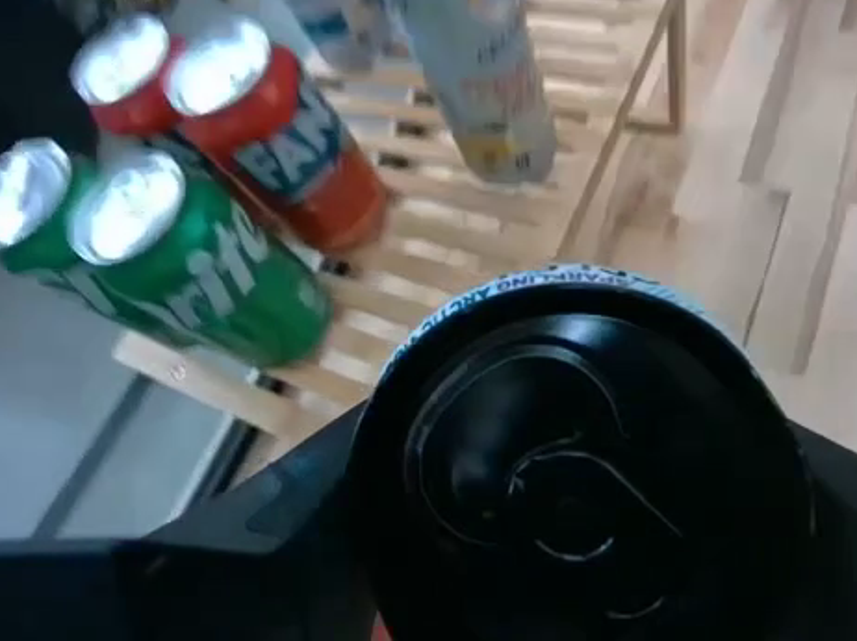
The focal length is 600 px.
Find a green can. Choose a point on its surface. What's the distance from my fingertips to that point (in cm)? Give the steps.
Where the fingertips would meet: at (558, 418), depth: about 11.0 cm
Green can: at (177, 251), depth: about 24.5 cm
Forward = object depth - fingertip depth = 24.5 - 11.0 = 13.5 cm
Right of the fingertips: about -14.3 cm
Down from the fingertips: about -4.5 cm
Total distance = sqrt(forward^2 + right^2 + down^2) = sqrt(13.5^2 + (-14.3)^2 + (-4.5)^2) = 20.2 cm
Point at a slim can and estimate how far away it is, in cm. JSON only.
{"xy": [321, 10], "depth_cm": 38.9}
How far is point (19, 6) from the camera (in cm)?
203.5
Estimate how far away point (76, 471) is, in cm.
161.3
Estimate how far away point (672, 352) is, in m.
0.080
